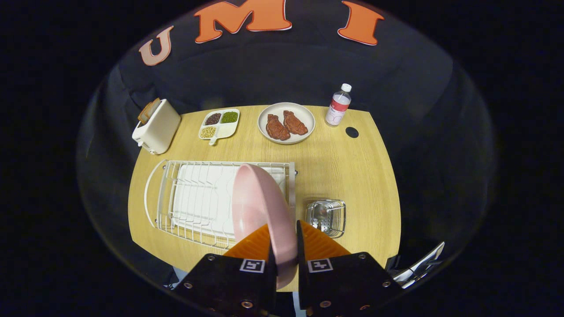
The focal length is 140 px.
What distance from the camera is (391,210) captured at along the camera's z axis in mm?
351

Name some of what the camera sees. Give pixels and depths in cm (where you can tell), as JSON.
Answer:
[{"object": "small wire basket", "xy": [328, 216]}, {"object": "dish rack", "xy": [185, 207], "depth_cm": 34.4}, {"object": "table", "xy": [348, 172], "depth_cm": 41.6}]

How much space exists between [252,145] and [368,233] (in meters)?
0.477

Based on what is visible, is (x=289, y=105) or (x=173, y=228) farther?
(x=289, y=105)

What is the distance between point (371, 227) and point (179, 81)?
997 millimetres

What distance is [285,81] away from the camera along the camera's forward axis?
1.556 feet

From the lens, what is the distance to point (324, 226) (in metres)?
0.309

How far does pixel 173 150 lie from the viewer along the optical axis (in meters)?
0.438

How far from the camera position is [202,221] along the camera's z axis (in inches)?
13.00

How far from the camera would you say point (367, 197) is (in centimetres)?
37.6

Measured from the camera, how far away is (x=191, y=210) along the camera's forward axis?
0.342m

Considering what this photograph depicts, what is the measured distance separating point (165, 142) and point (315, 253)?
60.8 cm

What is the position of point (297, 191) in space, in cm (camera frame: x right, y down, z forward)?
(3.1, 8.5, 38.7)

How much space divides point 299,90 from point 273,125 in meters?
0.218

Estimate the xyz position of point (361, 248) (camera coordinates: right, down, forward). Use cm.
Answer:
(21.5, 27.7, 30.1)

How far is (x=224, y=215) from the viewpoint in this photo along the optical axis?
1.121 feet

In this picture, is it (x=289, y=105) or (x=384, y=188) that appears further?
(x=289, y=105)

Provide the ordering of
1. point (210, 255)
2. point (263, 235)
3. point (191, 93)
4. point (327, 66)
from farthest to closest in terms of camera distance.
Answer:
1. point (191, 93)
2. point (327, 66)
3. point (263, 235)
4. point (210, 255)
